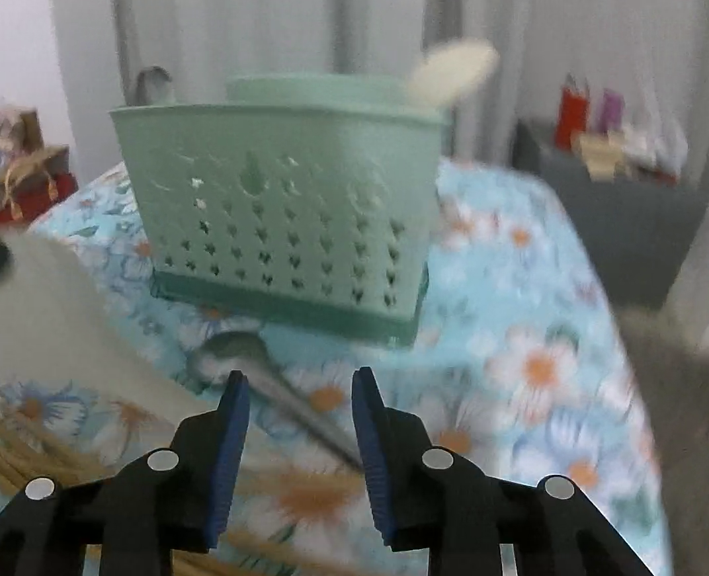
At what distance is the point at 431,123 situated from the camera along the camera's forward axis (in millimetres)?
171

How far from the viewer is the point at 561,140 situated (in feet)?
2.99

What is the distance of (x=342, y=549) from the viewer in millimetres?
145

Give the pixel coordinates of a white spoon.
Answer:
(452, 68)

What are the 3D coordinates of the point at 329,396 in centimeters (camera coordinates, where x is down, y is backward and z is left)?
(5.6, -20.9, 1.2)

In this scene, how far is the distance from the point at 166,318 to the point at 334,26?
3.211ft

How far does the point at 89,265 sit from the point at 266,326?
0.17 m

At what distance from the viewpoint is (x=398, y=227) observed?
0.689ft

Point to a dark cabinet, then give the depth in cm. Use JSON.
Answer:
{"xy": [614, 207], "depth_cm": 86.4}

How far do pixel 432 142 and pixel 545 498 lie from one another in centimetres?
15.3

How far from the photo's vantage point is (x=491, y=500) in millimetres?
66

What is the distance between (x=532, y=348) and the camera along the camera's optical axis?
239 millimetres

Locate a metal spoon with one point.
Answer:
(238, 356)

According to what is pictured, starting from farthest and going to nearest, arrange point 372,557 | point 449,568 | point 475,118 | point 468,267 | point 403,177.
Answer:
point 475,118, point 468,267, point 403,177, point 372,557, point 449,568

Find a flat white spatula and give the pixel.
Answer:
(59, 313)

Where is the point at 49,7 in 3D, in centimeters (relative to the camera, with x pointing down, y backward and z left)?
(-81.7, -72.2, 82.7)

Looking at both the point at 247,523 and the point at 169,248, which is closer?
the point at 247,523

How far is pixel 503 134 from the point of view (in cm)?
101.7

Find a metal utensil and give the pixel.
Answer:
[156,85]

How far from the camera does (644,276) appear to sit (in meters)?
0.96

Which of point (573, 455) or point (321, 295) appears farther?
point (321, 295)

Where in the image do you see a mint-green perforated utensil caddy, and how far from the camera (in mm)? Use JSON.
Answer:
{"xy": [291, 207], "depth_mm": 214}

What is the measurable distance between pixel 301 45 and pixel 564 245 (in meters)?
0.95
